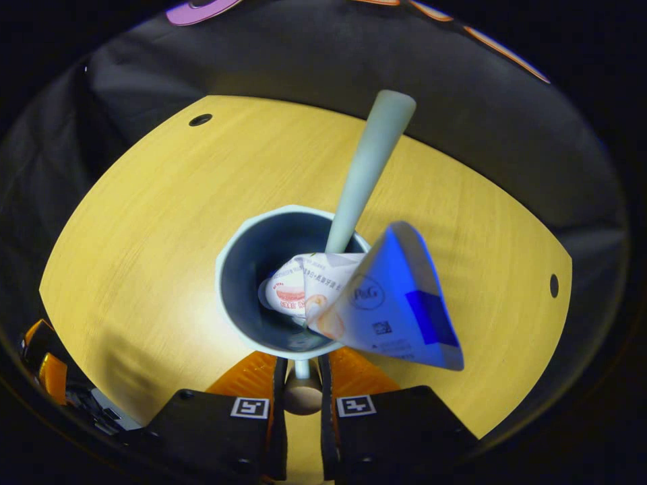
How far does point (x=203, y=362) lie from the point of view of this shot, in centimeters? 16.3 centimeters
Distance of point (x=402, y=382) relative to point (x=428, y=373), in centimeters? 3.1 centimeters
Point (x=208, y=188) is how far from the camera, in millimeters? 249 millimeters
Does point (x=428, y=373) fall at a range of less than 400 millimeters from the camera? yes
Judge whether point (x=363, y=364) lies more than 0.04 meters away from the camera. yes
